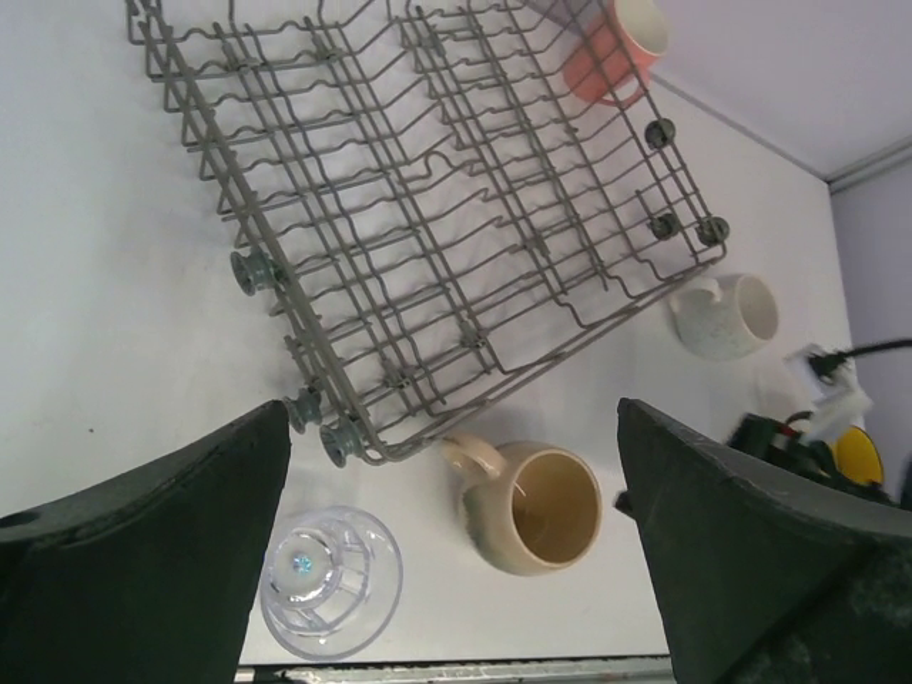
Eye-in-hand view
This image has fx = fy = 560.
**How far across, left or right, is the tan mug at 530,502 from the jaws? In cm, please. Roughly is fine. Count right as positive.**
+6

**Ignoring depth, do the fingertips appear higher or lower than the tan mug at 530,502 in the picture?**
higher

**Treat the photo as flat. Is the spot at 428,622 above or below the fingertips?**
below

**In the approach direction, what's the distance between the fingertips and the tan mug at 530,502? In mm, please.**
112

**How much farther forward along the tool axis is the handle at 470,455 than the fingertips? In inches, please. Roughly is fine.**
4

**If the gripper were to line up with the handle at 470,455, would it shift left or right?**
right

